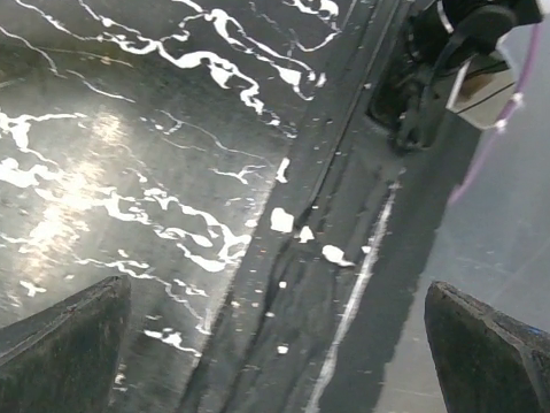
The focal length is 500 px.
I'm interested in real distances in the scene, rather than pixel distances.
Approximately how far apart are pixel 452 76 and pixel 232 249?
271 mm

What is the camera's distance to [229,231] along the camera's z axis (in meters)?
0.40

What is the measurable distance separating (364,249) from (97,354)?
0.34 meters

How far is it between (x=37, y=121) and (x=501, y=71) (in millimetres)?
433

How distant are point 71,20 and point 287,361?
0.32 m

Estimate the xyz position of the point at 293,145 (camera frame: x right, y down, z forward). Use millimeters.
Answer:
(16, -52, 434)

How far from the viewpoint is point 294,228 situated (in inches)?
16.65

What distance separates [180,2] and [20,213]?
0.21 metres

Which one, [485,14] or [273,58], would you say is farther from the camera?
[273,58]

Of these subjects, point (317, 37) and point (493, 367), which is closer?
point (493, 367)

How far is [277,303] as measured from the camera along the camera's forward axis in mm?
408

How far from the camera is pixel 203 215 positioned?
1.312 feet

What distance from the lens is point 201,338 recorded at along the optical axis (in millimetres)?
384

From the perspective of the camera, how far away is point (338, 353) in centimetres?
41.0

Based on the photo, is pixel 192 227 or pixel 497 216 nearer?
pixel 192 227

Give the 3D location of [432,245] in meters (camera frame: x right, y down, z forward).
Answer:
(0.144, 0.036, 0.451)

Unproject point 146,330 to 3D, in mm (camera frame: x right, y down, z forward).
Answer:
(-97, 94, 374)

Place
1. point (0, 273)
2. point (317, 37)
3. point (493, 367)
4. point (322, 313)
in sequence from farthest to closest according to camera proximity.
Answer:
1. point (317, 37)
2. point (322, 313)
3. point (0, 273)
4. point (493, 367)

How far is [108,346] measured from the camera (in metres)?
0.13

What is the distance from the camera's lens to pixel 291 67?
0.44 meters

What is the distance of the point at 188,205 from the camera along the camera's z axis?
398 millimetres

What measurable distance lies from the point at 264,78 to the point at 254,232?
0.13 metres

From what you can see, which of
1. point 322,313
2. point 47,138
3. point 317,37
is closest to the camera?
point 47,138
